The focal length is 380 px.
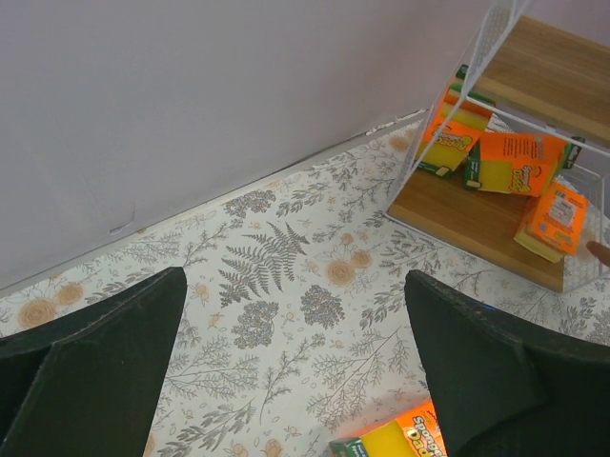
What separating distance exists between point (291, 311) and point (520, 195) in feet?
1.27

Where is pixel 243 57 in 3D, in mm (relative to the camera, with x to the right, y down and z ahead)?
(-54, -174, 370)

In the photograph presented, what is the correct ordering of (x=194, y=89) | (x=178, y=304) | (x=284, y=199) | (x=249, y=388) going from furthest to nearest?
(x=284, y=199) → (x=249, y=388) → (x=194, y=89) → (x=178, y=304)

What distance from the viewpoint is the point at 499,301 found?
498 mm

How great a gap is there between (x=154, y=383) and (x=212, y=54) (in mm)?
313

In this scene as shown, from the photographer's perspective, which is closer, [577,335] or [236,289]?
[236,289]

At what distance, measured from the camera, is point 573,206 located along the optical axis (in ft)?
1.69

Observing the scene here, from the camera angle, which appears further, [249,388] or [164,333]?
[249,388]

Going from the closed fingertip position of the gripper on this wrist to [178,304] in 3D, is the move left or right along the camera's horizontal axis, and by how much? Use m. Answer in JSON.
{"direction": "left", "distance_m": 0.044}

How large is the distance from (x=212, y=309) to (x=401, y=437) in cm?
24.3

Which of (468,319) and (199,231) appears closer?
(468,319)

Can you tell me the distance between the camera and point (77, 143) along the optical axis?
0.33 metres

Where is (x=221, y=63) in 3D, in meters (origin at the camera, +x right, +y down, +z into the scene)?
(-0.074, -0.164, 0.360)

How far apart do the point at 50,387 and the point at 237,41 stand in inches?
13.85

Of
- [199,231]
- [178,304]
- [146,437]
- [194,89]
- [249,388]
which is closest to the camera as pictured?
[146,437]

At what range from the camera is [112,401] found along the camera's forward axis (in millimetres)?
92

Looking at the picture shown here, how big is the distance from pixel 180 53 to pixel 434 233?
15.19 inches

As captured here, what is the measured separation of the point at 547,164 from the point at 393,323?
0.992 feet

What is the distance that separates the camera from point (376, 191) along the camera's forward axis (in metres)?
0.54

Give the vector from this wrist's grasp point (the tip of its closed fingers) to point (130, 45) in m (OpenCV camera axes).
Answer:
(-0.130, -0.165, 0.141)

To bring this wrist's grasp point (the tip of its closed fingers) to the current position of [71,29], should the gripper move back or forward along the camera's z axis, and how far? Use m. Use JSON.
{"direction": "forward", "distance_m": 0.106}

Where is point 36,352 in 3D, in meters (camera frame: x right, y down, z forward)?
(-0.047, 0.022, 0.067)

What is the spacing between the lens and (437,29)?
499 mm

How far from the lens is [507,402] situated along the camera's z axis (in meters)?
0.08

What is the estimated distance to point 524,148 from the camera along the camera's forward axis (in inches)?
19.58

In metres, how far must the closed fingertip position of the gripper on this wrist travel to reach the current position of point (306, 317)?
0.30

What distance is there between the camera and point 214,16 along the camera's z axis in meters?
0.32
